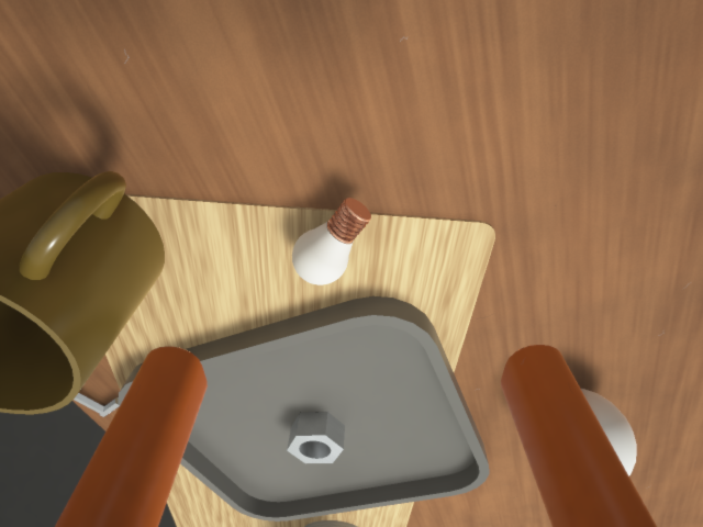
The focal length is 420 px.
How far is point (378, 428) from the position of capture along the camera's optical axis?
0.336 metres

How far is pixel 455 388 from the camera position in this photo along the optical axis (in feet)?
0.919

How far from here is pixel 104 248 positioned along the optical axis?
198 millimetres

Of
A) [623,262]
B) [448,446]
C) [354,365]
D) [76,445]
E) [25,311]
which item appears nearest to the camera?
[25,311]

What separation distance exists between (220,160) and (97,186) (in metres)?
0.062

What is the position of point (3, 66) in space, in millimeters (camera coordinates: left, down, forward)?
(161, -91, 192)

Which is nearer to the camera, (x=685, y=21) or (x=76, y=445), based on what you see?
(x=685, y=21)

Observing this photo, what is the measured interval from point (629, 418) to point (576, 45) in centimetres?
28.4

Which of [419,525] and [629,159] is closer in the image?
[629,159]

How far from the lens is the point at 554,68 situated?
0.598ft

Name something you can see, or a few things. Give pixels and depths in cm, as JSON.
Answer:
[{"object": "nut", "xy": [316, 430], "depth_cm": 31.2}, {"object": "hex key", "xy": [97, 404], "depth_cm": 33.2}, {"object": "mug", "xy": [74, 284], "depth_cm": 17.7}, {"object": "bulb", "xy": [330, 244], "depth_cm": 20.9}, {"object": "tray", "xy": [345, 383], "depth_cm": 30.5}]

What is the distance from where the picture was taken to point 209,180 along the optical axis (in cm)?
22.1

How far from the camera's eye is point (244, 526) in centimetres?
45.9

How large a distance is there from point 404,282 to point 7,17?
22.8 centimetres

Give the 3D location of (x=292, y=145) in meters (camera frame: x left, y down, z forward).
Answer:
(0.029, -0.059, 0.208)

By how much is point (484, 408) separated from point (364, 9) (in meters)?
0.283

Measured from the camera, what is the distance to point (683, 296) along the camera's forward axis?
25.1 centimetres

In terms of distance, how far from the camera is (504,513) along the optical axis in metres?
0.419
